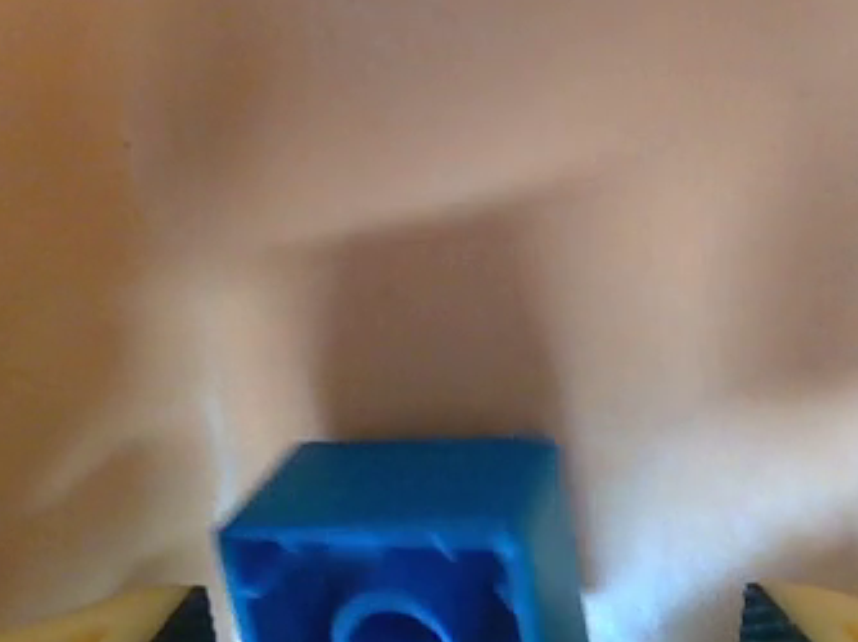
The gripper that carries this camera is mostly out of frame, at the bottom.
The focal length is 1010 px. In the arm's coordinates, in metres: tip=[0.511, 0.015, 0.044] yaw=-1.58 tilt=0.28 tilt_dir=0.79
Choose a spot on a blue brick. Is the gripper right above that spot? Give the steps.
Blue brick: at (402, 617)
Where the gripper would land: (490, 603)
Error right in the picture ~ -0.011 m
Error up in the picture ~ -0.006 m
Picture right, in the arm's axes = (cos(yaw), sin(yaw)) = (cos(-1.58), sin(-1.58)) = (-0.009, -1.000)
Picture up, in the arm's axes = (-sin(yaw), cos(yaw)) = (1.000, -0.009)
Move = error right * picture right + error up * picture up = -0.011 * (-0.009, -1.000) + (-0.006) * (1.000, -0.009) = (-0.006, 0.011) m
Goal = tip + move = (0.511, 0.015) + (-0.006, 0.011) = (0.505, 0.026) m
Length of the move = sqrt((-0.006)**2 + 0.011**2) = 0.013 m
Lined up (within 0.02 m)? 0.013 < 0.02, so yes
